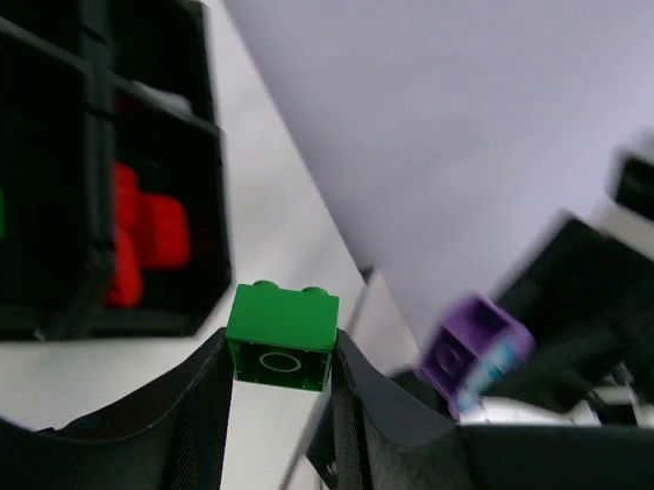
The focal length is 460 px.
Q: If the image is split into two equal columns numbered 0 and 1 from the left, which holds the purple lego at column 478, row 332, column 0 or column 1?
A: column 1
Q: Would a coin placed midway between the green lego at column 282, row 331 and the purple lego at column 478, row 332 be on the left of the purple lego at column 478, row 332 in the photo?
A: yes
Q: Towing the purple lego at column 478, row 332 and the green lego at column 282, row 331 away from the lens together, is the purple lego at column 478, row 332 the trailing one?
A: no
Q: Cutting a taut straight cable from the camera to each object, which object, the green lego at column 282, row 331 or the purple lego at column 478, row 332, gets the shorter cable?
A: the green lego
